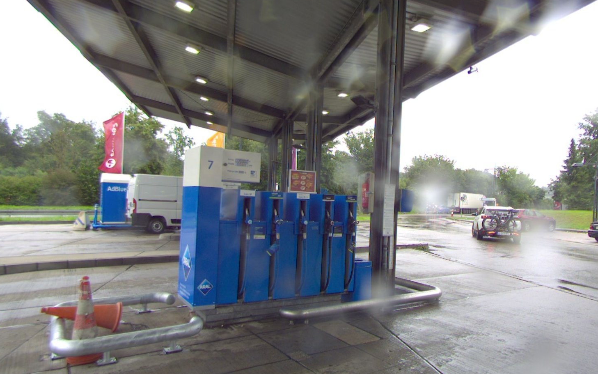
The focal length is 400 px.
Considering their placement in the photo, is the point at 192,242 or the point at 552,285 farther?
the point at 552,285

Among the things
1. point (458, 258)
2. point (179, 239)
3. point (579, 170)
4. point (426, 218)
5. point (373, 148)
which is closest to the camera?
point (179, 239)

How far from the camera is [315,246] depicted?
543cm

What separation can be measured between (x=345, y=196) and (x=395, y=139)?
1.61 metres

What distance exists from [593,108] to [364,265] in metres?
54.6

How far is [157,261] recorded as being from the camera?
9.04m

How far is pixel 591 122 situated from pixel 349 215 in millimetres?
59776

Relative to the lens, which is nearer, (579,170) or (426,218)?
(579,170)

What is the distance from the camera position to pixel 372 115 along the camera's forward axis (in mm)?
6271

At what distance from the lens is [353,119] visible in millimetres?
19950

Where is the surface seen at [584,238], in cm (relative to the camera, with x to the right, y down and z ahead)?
(1451, 250, 1993)

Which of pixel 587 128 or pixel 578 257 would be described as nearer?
pixel 578 257

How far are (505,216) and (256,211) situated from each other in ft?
48.7

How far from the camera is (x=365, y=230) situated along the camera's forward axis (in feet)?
20.7

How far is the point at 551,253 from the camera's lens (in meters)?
12.3

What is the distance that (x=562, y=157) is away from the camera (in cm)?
4532

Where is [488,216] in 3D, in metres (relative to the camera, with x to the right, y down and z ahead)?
(8.28, 1.26, 17.36)

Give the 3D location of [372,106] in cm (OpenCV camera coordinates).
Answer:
(115, -122, 640)

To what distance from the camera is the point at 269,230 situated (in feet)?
16.8

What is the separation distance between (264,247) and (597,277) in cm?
748

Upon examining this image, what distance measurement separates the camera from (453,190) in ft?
254

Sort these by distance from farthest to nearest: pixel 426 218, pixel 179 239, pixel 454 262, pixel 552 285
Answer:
pixel 426 218 > pixel 454 262 > pixel 552 285 > pixel 179 239

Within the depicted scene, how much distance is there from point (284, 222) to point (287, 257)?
1.45 ft
